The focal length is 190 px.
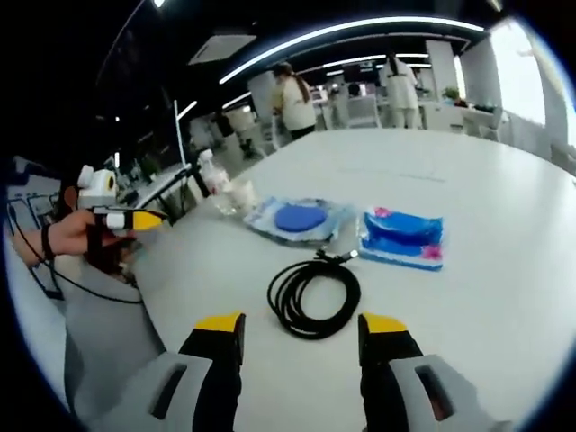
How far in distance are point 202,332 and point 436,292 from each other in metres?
0.24

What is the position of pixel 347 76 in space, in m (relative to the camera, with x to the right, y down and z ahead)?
(0.847, -2.417, 2.339)

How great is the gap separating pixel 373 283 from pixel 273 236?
20.3 centimetres

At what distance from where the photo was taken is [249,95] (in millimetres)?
3924

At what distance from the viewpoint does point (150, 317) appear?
25.4cm

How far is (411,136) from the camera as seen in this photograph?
652 millimetres

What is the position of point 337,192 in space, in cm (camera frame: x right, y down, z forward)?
(9.4, -7.2, 42.4)

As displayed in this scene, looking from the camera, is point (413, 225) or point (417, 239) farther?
point (413, 225)

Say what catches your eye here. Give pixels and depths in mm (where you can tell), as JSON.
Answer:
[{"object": "coiled black cable", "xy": [315, 297]}, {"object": "water bottle", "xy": [212, 176]}, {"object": "blue-and-pink packet", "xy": [400, 238], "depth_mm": 247}, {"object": "white table", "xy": [504, 271]}, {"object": "paper cup", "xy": [238, 193], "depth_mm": 390}, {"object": "blue disc", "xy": [297, 220], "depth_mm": 356}]

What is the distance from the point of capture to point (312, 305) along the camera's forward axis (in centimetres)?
21.9

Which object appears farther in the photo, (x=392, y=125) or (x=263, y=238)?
(x=392, y=125)

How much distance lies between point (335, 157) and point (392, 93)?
7.280 ft

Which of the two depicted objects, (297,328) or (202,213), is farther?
(202,213)

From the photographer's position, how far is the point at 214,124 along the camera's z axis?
394.3cm

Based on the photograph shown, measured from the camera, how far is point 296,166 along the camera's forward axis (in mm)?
645

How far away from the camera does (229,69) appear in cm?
321.9

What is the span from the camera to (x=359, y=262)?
0.25 m

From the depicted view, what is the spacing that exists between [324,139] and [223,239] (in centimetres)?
72.2
